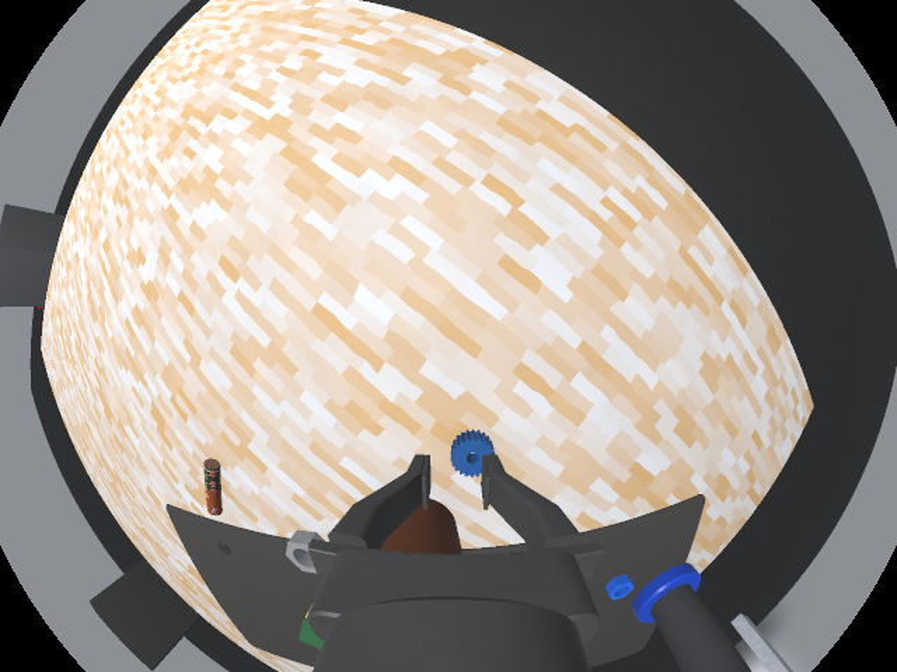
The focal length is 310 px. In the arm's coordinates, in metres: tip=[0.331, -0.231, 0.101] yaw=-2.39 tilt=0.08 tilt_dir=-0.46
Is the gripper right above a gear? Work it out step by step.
Gear: pixel (468, 447)
Where the gripper would land: (458, 431)
Error right in the picture ≈ 0.007 m
Error up in the picture ≈ -0.005 m
Picture right, in the arm's axes = (cos(yaw), sin(yaw)) = (cos(-2.39), sin(-2.39)) = (-0.731, -0.683)
Picture up, in the arm's axes = (-sin(yaw), cos(yaw)) = (0.683, -0.731)
Move = error right * picture right + error up * picture up = 0.007 * (-0.731, -0.683) + (-0.005) * (0.683, -0.731) = (-0.009, -0.001) m
Goal = tip + move = (0.331, -0.231) + (-0.009, -0.001) = (0.322, -0.232) m
Distance to move = sqrt((-0.009)^2 + (-0.001)^2) = 0.009 m
Lined up (within 0.02 m)? 0.009 < 0.02, so yes
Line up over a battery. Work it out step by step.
Battery: pixel (213, 486)
Where the gripper would land: (458, 431)
Error right in the picture ≈ -0.239 m
Error up in the picture ≈ -0.080 m
Picture right, in the arm's axes = (cos(yaw), sin(yaw)) = (cos(-2.39), sin(-2.39)) = (-0.731, -0.683)
Picture up, in the arm's axes = (-sin(yaw), cos(yaw)) = (0.683, -0.731)
Move = error right * picture right + error up * picture up = -0.239 * (-0.731, -0.683) + (-0.080) * (0.683, -0.731) = (0.120, 0.222) m
Goal = tip + move = (0.331, -0.231) + (0.120, 0.222) = (0.451, -0.009) m
Distance to move = sqrt(0.120^2 + 0.222^2) = 0.252 m
Lined up before moving (within 0.02 m)? 0.252 >= 0.02, so no
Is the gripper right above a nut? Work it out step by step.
Nut: pixel (299, 555)
Where the gripper would land: (458, 431)
Error right in the picture ≈ -0.149 m
Error up in the picture ≈ -0.139 m
Picture right, in the arm's axes = (cos(yaw), sin(yaw)) = (cos(-2.39), sin(-2.39)) = (-0.731, -0.683)
Picture up, in the arm's axes = (-sin(yaw), cos(yaw)) = (0.683, -0.731)
Move = error right * picture right + error up * picture up = -0.149 * (-0.731, -0.683) + (-0.139) * (0.683, -0.731) = (0.014, 0.203) m
Goal = tip + move = (0.331, -0.231) + (0.014, 0.203) = (0.345, -0.028) m
Distance to move = sqrt(0.014^2 + 0.203^2) = 0.203 m
Lined up (within 0.02 m)? 0.203 >= 0.02, so no
